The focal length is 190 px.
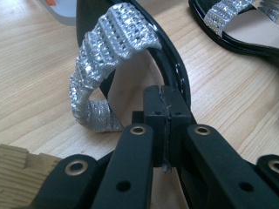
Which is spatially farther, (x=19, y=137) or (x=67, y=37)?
(x=67, y=37)

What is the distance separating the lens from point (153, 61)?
10.0 centimetres

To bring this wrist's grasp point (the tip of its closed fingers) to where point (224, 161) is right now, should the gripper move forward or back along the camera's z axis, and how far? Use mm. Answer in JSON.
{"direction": "back", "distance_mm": 48}

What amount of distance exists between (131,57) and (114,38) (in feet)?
0.043

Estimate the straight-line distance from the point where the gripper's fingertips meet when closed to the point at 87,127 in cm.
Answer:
6.9

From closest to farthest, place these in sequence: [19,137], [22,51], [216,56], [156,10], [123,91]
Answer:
[123,91], [19,137], [22,51], [216,56], [156,10]

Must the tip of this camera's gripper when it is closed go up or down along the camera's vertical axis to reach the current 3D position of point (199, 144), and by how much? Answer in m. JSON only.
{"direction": "down", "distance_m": 0.019}

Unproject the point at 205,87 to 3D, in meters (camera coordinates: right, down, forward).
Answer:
(0.072, -0.018, 0.202)

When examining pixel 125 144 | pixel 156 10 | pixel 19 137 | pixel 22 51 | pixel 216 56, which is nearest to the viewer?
pixel 125 144

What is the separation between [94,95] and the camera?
0.185m

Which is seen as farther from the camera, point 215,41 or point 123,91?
point 215,41

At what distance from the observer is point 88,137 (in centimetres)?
16.6

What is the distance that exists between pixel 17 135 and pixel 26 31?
12.0cm

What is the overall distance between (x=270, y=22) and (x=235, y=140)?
17.4 cm

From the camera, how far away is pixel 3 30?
0.690 ft

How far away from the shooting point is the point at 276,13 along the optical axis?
24.0 centimetres

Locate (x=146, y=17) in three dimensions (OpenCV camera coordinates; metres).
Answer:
(0.004, -0.043, 0.092)

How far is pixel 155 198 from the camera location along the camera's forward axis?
14.8 cm

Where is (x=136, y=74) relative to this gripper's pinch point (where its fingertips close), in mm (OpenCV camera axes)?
(-11, -14, 11)

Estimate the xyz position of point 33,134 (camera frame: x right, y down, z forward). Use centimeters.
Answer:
(-8.9, 2.5, 16.3)

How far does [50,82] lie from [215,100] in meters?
0.168

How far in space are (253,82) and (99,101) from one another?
0.568ft

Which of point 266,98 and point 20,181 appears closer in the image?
point 20,181

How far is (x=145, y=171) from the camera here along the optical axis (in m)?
0.057

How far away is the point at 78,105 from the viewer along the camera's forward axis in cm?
11.2

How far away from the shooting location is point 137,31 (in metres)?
0.089

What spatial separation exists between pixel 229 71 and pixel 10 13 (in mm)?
263
